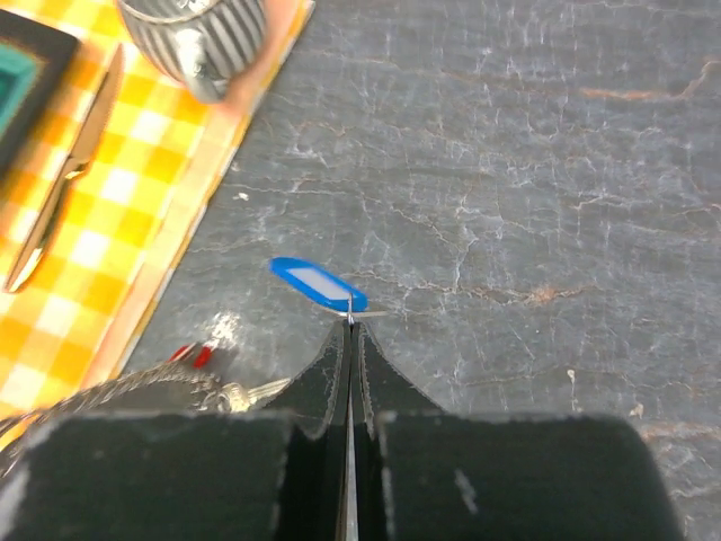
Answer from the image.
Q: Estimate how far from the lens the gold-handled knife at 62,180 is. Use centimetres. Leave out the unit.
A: 33.4
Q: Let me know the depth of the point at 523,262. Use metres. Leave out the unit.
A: 0.315
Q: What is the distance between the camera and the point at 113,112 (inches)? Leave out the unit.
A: 13.6
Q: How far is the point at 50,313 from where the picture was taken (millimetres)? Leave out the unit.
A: 313
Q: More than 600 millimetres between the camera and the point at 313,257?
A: no
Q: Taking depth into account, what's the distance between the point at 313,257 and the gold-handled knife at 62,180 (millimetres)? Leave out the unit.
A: 204
